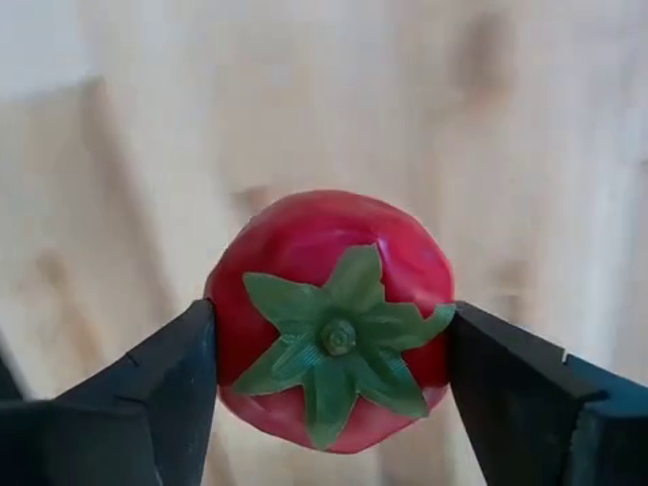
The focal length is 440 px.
Question: the depth at the spot at pixel (640, 236) in centimeters? Roughly is fine. Just the number.
Answer: 22

Question: Please compare the spot at pixel (402, 355) and the spot at pixel (27, 145) and say which is nearer to the camera.
Answer: spot at pixel (402, 355)

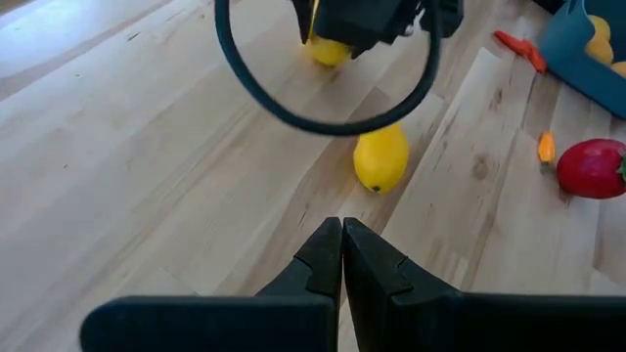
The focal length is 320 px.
Question: the depth at the spot at pixel (367, 157) in centimeters? Roughly is fine. Just the number.
Answer: 27

Question: Please compare the spot at pixel (285, 166) and the spot at pixel (528, 71) and say which is nearer to the camera.
Answer: spot at pixel (285, 166)

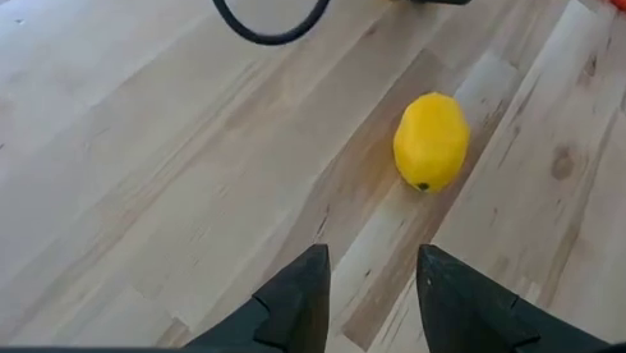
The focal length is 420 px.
Question: the depth at the spot at pixel (132, 320) in centimeters? Roughly is fine. Just the number.
Answer: 22

Question: Please compare the spot at pixel (14, 251) and the spot at pixel (245, 50) and say which is nearer to the camera.
Answer: spot at pixel (14, 251)

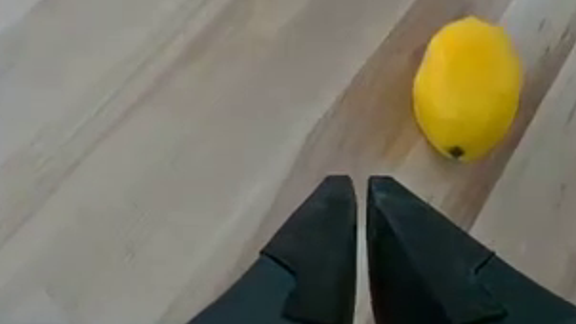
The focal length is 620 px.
Question: the depth at the spot at pixel (325, 23) in centimeters? Roughly is fine. Just the number.
Answer: 31

Question: Please compare the spot at pixel (220, 65) and the spot at pixel (44, 265) and say which is nearer to the camera.
Answer: spot at pixel (44, 265)

